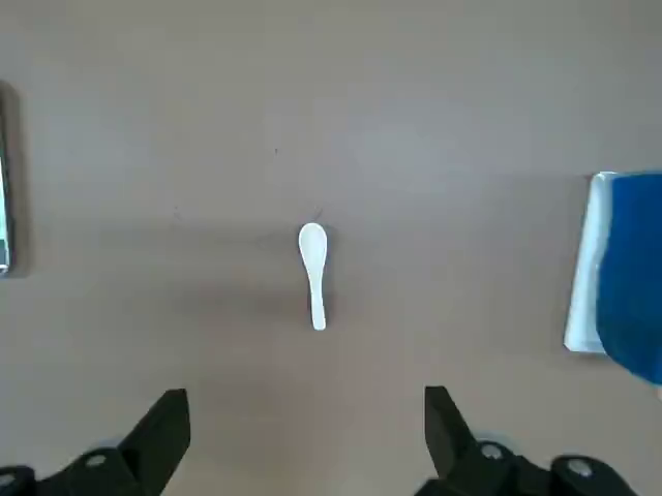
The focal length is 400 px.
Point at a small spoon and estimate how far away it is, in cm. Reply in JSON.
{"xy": [311, 235], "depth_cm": 51.3}
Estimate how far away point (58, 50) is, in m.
0.507
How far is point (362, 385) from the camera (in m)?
0.558
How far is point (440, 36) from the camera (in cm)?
48.9
